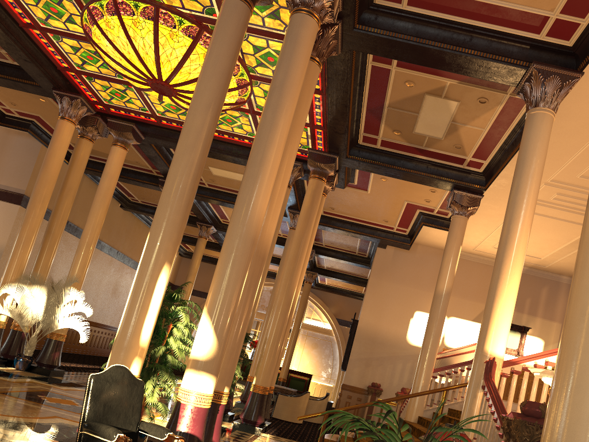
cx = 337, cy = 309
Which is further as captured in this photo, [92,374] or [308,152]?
[308,152]

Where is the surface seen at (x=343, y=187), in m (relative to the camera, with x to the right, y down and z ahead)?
(0.18, -2.96, 12.13)

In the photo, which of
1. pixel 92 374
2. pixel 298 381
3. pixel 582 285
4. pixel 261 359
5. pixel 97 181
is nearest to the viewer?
pixel 582 285

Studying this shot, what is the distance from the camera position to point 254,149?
555 centimetres

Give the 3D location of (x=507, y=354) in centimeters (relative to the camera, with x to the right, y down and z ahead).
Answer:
(547, 140, 1570)

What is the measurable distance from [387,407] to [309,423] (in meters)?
13.0

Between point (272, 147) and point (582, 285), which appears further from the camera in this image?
point (272, 147)

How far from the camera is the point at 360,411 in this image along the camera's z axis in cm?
1567

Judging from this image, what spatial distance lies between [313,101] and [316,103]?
92 mm

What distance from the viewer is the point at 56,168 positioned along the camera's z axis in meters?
10.6

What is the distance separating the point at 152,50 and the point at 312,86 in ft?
10.6

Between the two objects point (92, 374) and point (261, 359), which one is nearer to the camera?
point (92, 374)

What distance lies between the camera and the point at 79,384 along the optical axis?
34.9 feet

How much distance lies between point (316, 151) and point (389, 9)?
4084 mm

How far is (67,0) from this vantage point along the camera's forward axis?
26.3ft

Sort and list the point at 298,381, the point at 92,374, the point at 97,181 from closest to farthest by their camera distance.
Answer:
the point at 92,374
the point at 97,181
the point at 298,381

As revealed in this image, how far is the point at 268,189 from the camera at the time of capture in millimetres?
5563

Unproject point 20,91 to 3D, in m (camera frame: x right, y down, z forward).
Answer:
(-7.53, -5.22, 11.92)

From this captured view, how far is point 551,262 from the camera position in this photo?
15.1 metres

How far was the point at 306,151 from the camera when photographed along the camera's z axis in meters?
11.3

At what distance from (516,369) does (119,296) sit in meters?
19.3

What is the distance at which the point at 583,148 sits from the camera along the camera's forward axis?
8743mm

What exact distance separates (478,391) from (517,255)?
1.74m
